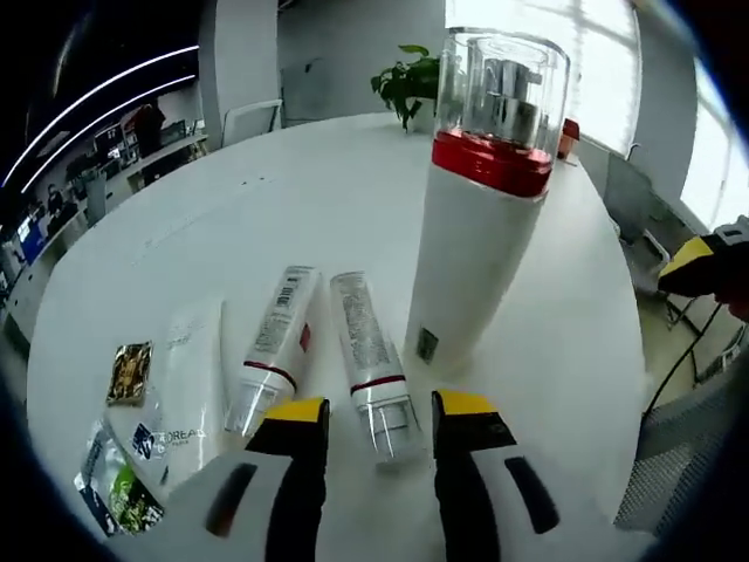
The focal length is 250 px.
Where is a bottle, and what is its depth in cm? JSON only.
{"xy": [380, 397], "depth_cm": 10.8}
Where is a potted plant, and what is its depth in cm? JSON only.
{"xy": [406, 87], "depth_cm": 60.4}
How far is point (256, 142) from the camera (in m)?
0.69
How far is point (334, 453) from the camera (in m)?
0.11
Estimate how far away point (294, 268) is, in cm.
17.0
